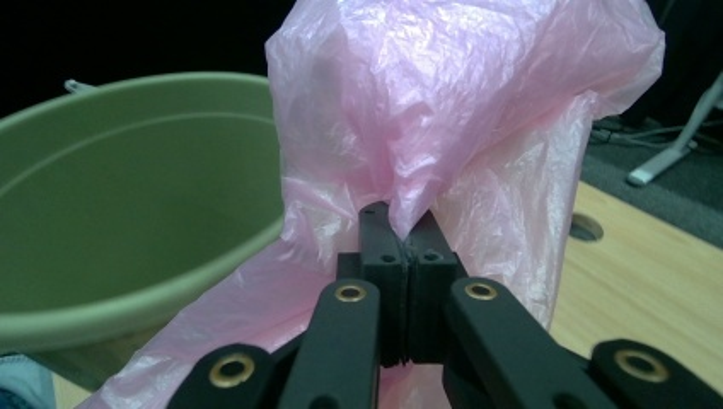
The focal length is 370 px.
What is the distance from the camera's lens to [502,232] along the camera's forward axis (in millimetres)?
118

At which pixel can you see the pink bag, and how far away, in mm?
[461,111], 98 mm

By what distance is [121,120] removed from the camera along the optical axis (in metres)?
0.27

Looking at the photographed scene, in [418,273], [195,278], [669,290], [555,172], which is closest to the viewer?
[418,273]

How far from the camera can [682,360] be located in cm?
31.1

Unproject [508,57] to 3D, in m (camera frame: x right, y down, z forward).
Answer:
(0.040, -0.040, 0.100)

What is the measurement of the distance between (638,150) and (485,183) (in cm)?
202.0

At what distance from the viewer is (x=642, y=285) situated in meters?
0.37

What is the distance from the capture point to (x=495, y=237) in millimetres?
118

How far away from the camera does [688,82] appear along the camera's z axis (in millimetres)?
1665

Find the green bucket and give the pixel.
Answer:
(128, 212)

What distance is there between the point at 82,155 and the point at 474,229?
277 millimetres

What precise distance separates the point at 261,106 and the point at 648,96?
7.046 feet

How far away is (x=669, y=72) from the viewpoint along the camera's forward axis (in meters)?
1.69

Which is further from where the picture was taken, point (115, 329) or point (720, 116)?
point (720, 116)

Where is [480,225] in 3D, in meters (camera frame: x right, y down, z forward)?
(0.039, 0.006, 0.119)

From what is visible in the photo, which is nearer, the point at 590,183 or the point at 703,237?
the point at 703,237

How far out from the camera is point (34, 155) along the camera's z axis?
237mm

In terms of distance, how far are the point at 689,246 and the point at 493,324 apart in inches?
19.13
